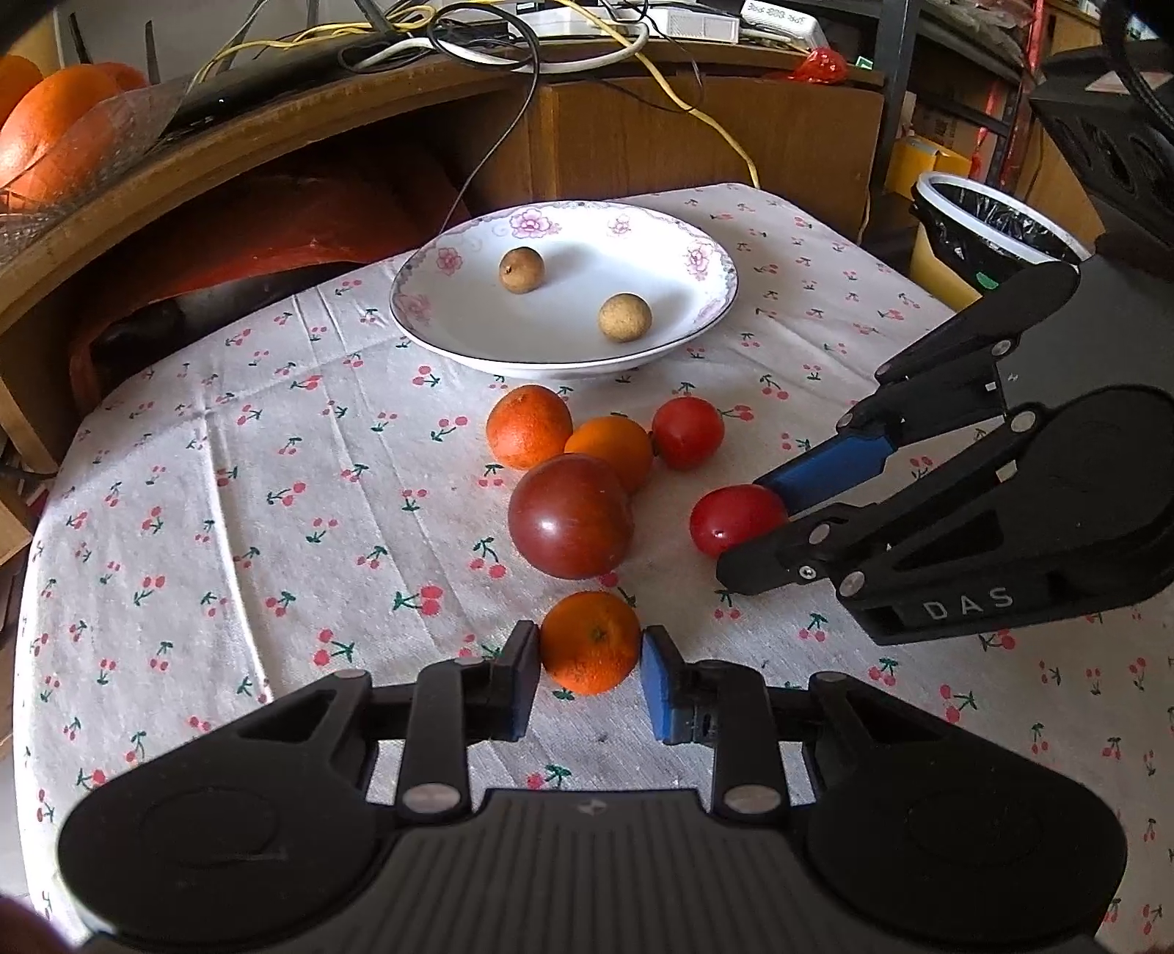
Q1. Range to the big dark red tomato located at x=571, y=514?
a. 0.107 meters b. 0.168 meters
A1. b

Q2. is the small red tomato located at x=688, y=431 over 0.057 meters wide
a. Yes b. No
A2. b

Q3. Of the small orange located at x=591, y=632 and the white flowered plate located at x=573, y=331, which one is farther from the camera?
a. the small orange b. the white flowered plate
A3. b

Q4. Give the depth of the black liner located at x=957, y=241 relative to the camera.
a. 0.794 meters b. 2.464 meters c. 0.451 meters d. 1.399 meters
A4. c

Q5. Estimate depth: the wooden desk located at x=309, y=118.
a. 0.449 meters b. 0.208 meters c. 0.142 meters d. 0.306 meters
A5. b

